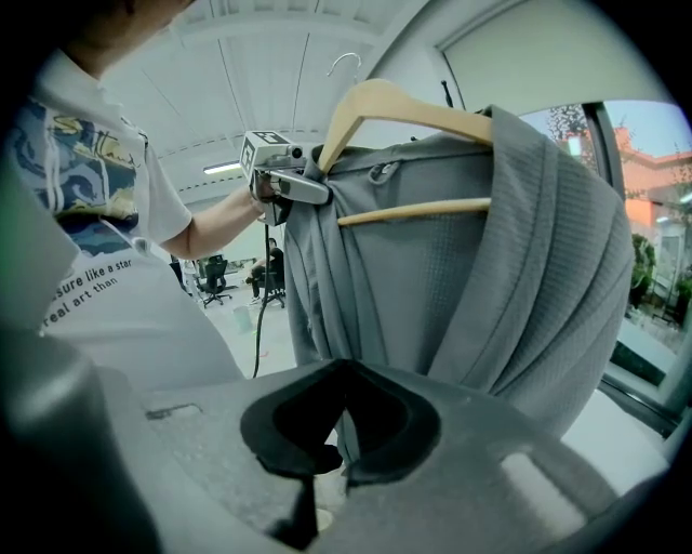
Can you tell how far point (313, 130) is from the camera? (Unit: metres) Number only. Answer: 1.998
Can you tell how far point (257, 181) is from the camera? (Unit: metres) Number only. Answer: 0.212
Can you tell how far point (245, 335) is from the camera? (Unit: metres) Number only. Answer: 1.799
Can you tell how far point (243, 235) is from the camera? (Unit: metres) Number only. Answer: 3.435
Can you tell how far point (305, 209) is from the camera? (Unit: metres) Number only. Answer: 0.228
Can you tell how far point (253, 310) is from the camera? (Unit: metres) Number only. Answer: 2.437
